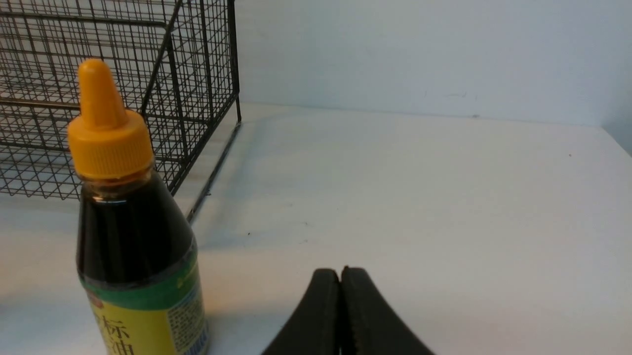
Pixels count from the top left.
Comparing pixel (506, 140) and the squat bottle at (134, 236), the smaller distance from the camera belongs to the squat bottle at (134, 236).
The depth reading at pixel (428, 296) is 0.32 metres.
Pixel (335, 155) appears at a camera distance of 0.47 metres.
